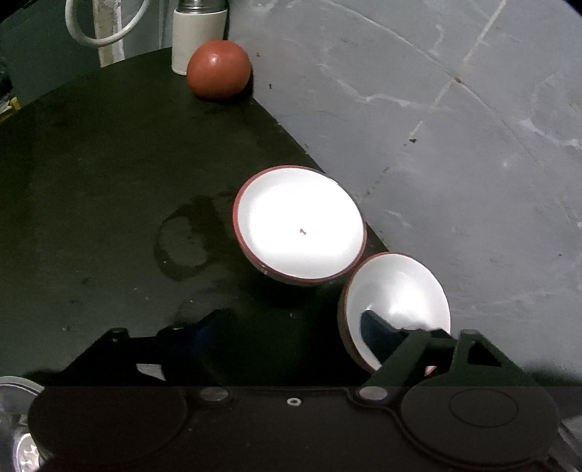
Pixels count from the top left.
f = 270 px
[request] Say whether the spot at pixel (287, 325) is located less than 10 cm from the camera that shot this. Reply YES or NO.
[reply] NO
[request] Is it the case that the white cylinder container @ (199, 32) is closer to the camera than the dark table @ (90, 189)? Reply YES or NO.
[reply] NO
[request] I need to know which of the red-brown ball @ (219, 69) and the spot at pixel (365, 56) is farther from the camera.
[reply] The red-brown ball @ (219, 69) is deeper.
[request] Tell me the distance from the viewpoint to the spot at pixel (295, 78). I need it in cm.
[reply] Somewhere near 22.3 cm.
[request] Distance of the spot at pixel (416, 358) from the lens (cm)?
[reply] Roughly 7.4 cm from the viewpoint.
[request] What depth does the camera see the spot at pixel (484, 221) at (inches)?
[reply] That's 5.9 in.
